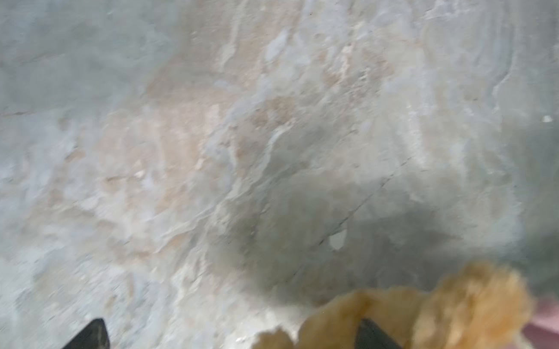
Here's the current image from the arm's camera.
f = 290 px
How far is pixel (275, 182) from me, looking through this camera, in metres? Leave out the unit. 0.273
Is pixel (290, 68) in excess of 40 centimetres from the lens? nope
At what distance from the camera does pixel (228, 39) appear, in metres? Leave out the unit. 0.271
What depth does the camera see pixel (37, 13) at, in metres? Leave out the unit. 0.231
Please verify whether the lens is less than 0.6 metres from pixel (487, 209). yep
